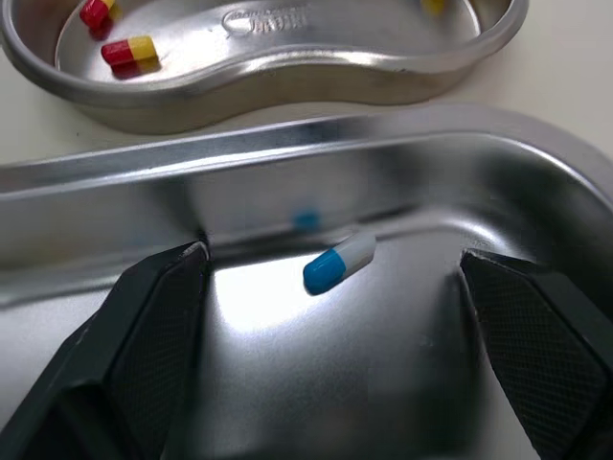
Prompt: How far is the point at (28, 256) to the point at (189, 204) (inches)? Number only.
Response: 1.7

Prompt: Where in the image can you see a blue-white capsule? (Use "NOT_FOUND" if it's out of view.)
Response: (338, 260)

